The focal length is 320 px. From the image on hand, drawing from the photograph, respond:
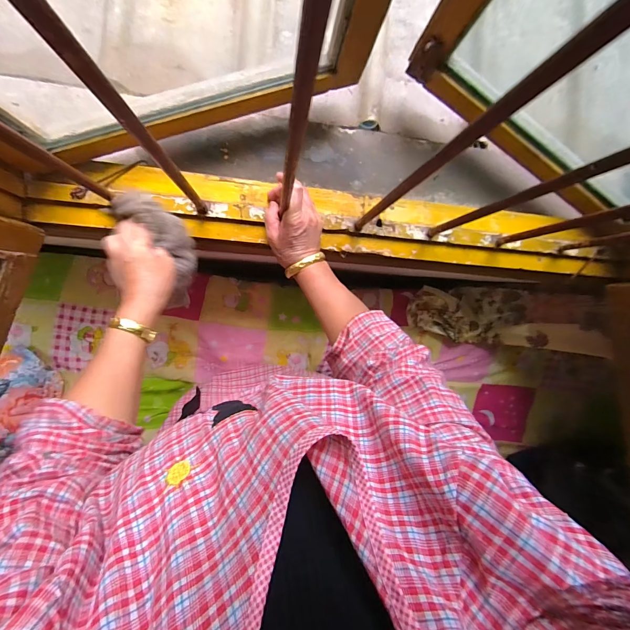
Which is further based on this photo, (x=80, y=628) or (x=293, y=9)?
(x=293, y=9)

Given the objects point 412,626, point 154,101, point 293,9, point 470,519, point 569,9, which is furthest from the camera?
point 569,9

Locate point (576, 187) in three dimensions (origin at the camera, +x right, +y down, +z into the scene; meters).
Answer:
(0.417, -0.204, 0.517)

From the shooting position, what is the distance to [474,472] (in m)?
0.18

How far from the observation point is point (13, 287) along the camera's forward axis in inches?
16.79

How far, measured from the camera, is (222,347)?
2.503 ft

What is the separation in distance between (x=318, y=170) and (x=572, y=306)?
630mm

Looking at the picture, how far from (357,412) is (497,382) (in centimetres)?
72.6

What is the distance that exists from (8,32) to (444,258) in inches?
29.05

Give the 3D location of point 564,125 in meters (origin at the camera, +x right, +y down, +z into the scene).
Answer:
(0.482, -0.367, 0.626)

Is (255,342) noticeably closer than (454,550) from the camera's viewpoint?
No

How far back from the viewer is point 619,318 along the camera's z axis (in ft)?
1.82

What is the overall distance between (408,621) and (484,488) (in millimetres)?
71

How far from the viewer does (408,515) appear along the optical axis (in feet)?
0.66

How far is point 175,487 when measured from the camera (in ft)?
0.70

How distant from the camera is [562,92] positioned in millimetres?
610

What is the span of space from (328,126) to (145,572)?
1.938 feet

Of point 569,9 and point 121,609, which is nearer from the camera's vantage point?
point 121,609

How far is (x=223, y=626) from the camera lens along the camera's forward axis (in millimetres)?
146

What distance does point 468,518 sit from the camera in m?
0.17

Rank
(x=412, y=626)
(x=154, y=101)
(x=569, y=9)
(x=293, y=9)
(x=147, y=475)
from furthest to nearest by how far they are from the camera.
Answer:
1. (x=569, y=9)
2. (x=293, y=9)
3. (x=154, y=101)
4. (x=147, y=475)
5. (x=412, y=626)

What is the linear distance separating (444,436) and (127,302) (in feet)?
1.19

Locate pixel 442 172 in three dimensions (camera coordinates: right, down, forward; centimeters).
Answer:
(22.1, -24.7, 56.1)
